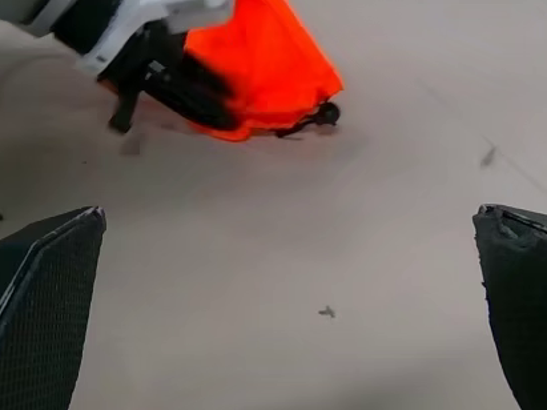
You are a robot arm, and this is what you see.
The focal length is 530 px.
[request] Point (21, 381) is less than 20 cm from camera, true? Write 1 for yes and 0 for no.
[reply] 1
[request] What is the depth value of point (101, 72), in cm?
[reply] Point (101, 72) appears at a camera distance of 30.4 cm.
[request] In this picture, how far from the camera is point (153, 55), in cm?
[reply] Looking through the camera, point (153, 55) is about 30.1 cm away.
